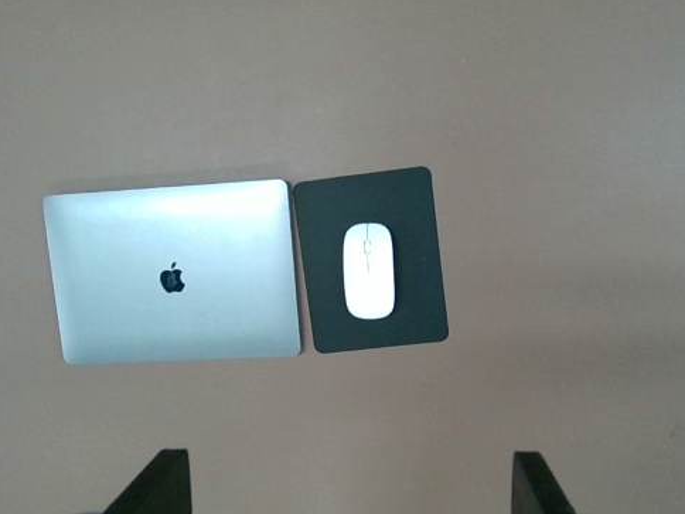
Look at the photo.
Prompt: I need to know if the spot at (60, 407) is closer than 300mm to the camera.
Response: No

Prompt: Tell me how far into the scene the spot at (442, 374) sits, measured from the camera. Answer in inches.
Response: Estimated at 25.8in.

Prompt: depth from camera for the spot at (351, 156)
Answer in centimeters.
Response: That's 64.5cm.

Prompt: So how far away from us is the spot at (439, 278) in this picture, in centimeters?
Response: The depth is 64.4cm.

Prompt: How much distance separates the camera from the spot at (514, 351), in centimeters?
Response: I'd estimate 64.1cm.

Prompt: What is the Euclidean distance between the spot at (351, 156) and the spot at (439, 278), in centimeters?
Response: Close to 17.6cm.

